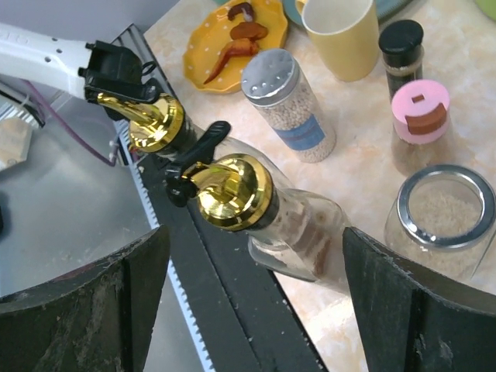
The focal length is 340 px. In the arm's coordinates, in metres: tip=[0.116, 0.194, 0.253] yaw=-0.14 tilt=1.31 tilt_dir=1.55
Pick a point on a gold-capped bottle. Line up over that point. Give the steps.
Gold-capped bottle: pixel (234, 194)
Spot straight below the gripper: (255, 234)
Offset right in the picture ≈ -0.002 m
Offset up in the picture ≈ 0.013 m
Picture right, in the arm's axes = (cos(yaw), sin(yaw)) = (cos(-0.14), sin(-0.14)) = (0.990, -0.140)
Picture up, in the arm's axes = (-sin(yaw), cos(yaw)) = (0.140, 0.990)
Move = offset right × picture right + offset up × picture up = -0.002 × (0.990, -0.140) + 0.013 × (0.140, 0.990) = (0.000, 0.013) m
Goal = tip + move = (0.116, 0.194) + (0.000, 0.013) = (0.116, 0.207) m
Length of the move = √(0.000² + 0.013²) = 0.013 m
Lined up already (within 0.02 m)? 0.013 < 0.02, so yes
